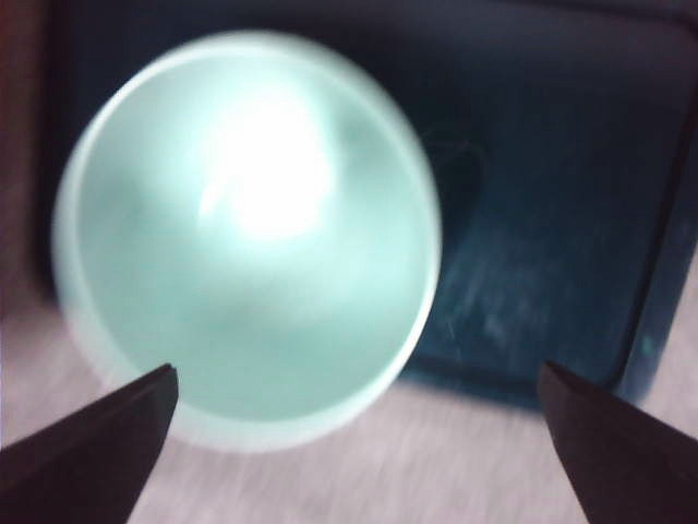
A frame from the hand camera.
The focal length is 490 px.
[request] Tell me how much farther the gripper must advance to line up with the mint-teal bowl at x=245, y=235. I need it in metres. Format: JSON
[reply] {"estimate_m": 0.085}
[request] Please give the horizontal and the vertical move that line up the jaws with the dark plate at x=545, y=218. I need it in metres. Format: JSON Count right and up as positive.
[reply] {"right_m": 0.071, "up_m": 0.018}
[request] fingertips to the dark plate at x=545, y=218, forward component along the tool axis only (metres)? Format: JSON
[reply] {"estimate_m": 0.078}
